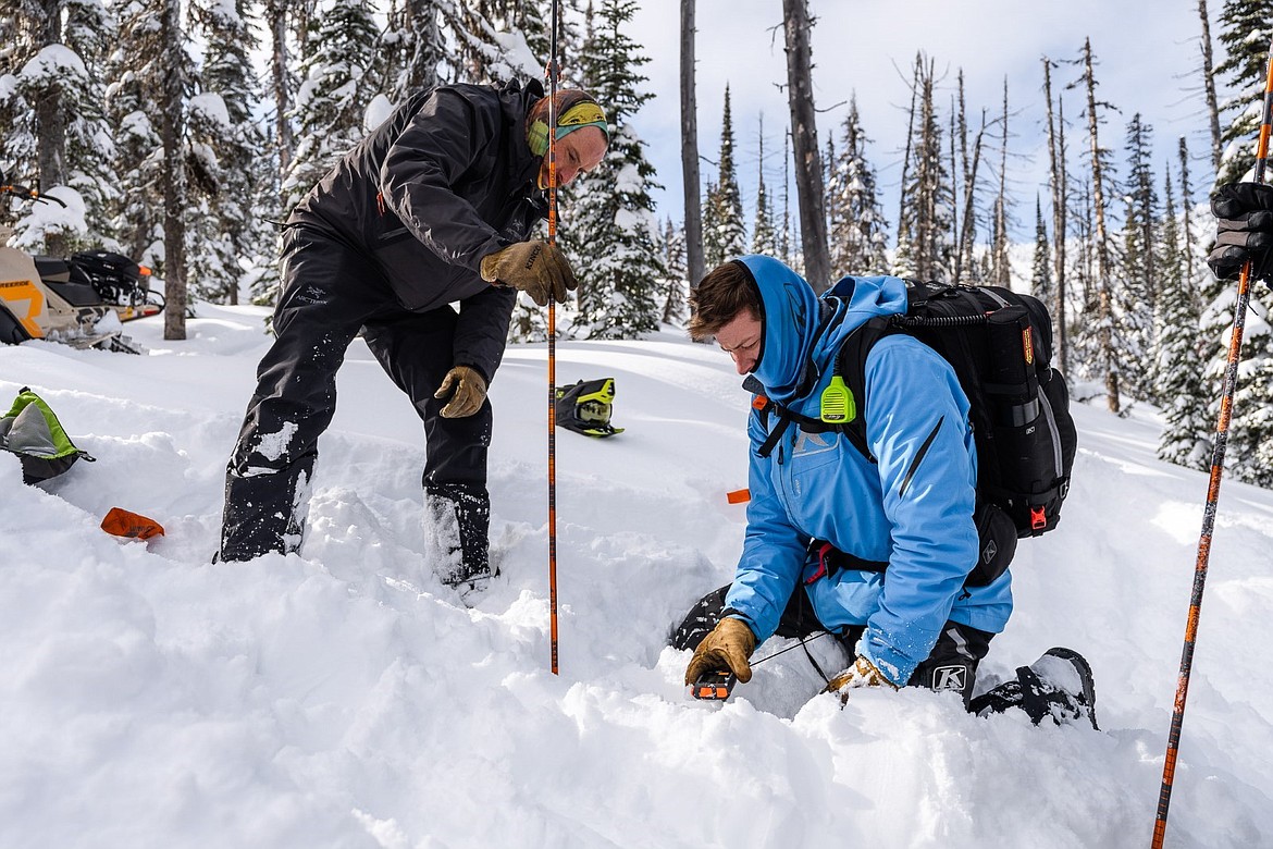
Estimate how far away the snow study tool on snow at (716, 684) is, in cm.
245.5
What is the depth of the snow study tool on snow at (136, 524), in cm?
304.7
